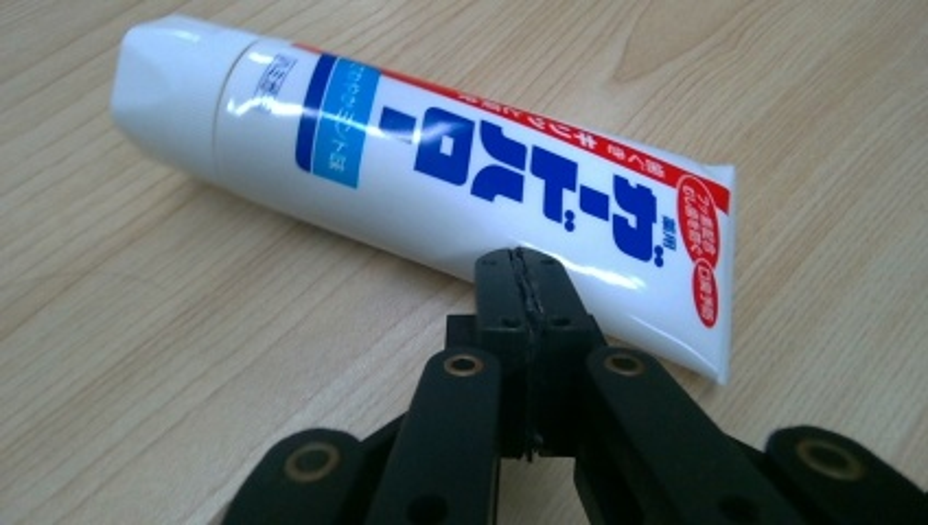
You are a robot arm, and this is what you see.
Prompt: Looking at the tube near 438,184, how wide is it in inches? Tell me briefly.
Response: Somewhere near 1.6 inches.

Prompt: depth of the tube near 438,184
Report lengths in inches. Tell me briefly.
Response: Estimated at 4.3 inches.

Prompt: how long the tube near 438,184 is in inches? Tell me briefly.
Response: 6.1 inches or so.

